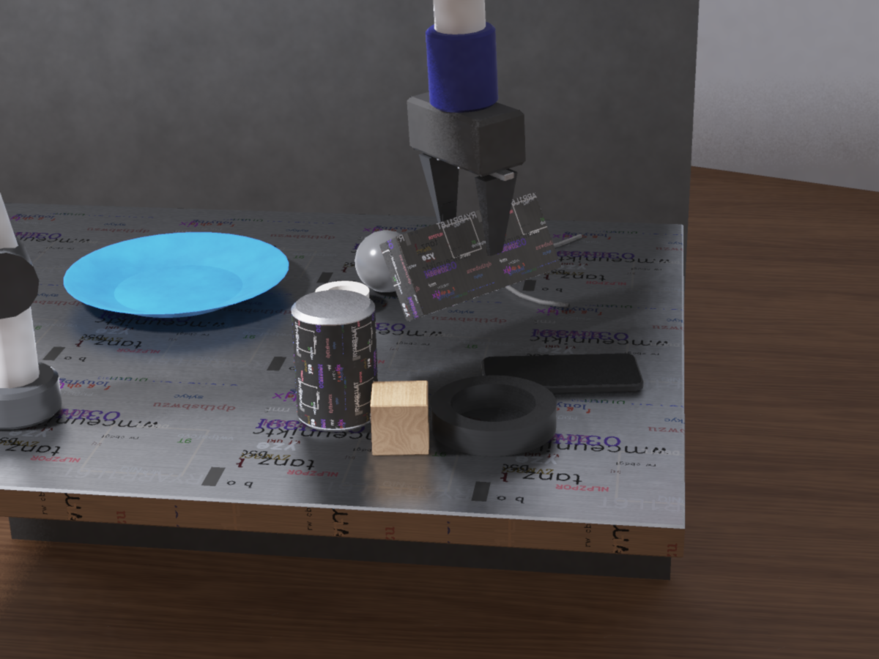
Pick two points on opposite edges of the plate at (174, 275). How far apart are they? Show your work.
Real size ≈ 23.9 cm
Endpoints: (64, 285), (288, 265)
Apparent size = √((288 - 64)² + (285 - 265)²) = 225 px
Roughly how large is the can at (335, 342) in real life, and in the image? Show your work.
Real size ≈ 12.5 cm
Endpoints: (332, 290), (340, 430)
Apparent size = √((340 - 332)² + (430 - 290)²) = 140 px
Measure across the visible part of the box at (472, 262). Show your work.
Real size ≈ 8.0 cm
Endpoints: (457, 218), (484, 294)
Apparent size = √((484 - 457)² + (294 - 218)²) = 81 px
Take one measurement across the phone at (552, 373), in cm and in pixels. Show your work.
Real size ≈ 13.2 cm
Endpoints: (500, 375), (640, 372)
Apparent size = √((640 - 500)² + (375 - 372)²) = 140 px
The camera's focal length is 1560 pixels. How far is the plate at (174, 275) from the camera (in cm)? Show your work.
Depth = focal length × real size / apparent size = 1560 × 23.9 / 225 = 165.7 cm
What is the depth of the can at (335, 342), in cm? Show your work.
Depth = focal length × real size / apparent size = 1560 × 12.5 / 140 = 139.3 cm
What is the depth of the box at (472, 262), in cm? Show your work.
Depth = focal length × real size / apparent size = 1560 × 8.0 / 81 = 154.1 cm
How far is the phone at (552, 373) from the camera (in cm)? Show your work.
Depth = focal length × real size / apparent size = 1560 × 13.2 / 140 = 147.1 cm
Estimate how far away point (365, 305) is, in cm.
136.6
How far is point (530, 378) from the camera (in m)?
1.460
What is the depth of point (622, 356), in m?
1.503
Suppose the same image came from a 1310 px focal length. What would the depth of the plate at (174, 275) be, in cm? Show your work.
Depth = focal length × real size / apparent size = 1310 × 23.9 / 225 = 139.2 cm
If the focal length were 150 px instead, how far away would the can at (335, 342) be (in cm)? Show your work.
Depth = focal length × real size / apparent size = 150 × 12.5 / 140 = 13.4 cm
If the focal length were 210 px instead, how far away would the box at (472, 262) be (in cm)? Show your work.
Depth = focal length × real size / apparent size = 210 × 8.0 / 81 = 20.7 cm
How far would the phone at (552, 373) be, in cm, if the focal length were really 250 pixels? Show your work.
Depth = focal length × real size / apparent size = 250 × 13.2 / 140 = 23.6 cm
